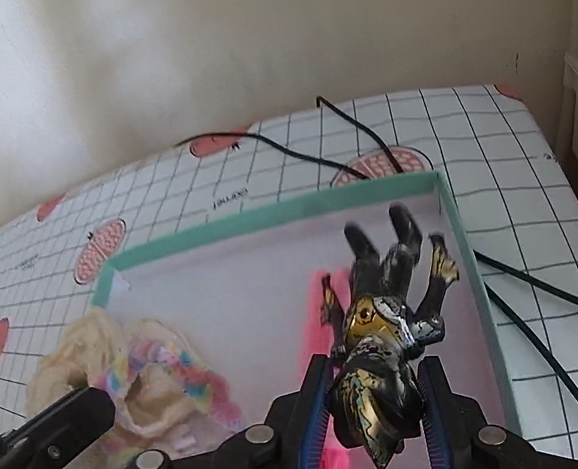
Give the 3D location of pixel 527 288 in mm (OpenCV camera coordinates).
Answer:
(118, 25, 154)

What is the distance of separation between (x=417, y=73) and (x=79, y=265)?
1.267 feet

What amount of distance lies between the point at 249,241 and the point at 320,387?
0.134 metres

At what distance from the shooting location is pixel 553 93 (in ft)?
0.999

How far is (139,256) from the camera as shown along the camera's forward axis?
240mm

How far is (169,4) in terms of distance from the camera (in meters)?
0.317

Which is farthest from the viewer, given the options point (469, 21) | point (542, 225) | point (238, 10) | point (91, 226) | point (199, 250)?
point (91, 226)

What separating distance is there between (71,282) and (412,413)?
1.076ft

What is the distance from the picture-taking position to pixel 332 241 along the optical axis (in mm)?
208

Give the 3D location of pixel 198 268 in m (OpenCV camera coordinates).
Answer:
(-0.060, 0.021, 0.238)

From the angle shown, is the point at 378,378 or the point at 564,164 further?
the point at 564,164

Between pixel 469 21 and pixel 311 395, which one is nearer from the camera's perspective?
pixel 311 395

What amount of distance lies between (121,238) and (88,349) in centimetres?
15.2

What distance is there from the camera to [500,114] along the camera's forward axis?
24.3 centimetres

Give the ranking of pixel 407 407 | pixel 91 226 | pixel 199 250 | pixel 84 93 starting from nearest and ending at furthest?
pixel 407 407, pixel 199 250, pixel 91 226, pixel 84 93

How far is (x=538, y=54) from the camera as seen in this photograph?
11.14 inches

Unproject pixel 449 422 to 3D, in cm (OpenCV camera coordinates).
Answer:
(3.7, 4.6, 7.5)

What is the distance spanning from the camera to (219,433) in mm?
163

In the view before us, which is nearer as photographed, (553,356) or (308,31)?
(553,356)

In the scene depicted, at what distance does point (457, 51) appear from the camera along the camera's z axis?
12.26 inches

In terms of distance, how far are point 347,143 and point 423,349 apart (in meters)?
0.194

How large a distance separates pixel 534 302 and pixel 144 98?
0.449 m

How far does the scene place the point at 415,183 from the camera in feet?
0.608
